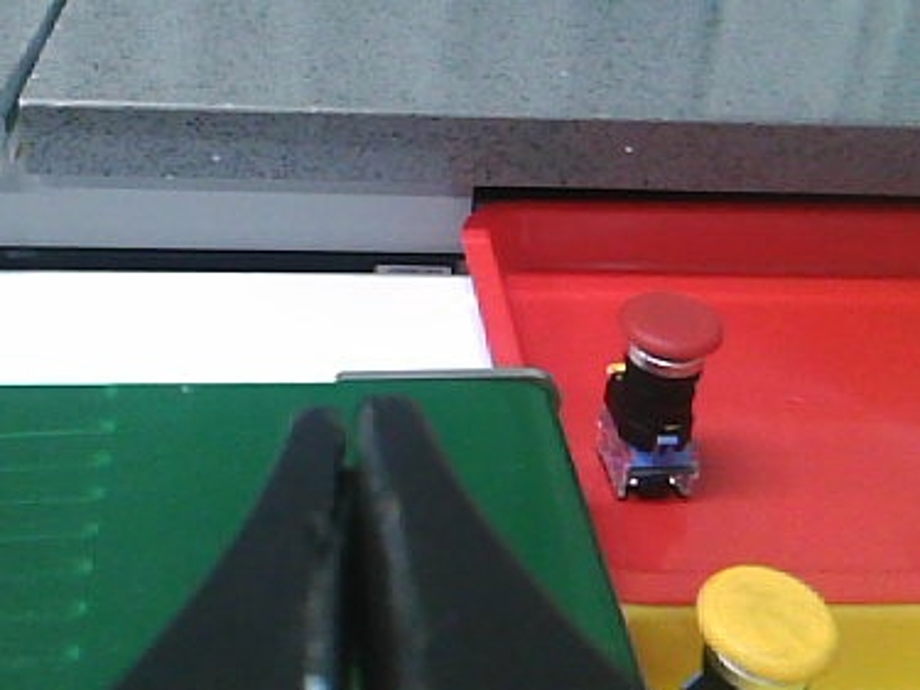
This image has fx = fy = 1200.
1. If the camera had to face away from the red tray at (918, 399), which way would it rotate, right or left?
left
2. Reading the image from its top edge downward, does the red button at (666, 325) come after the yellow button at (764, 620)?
no
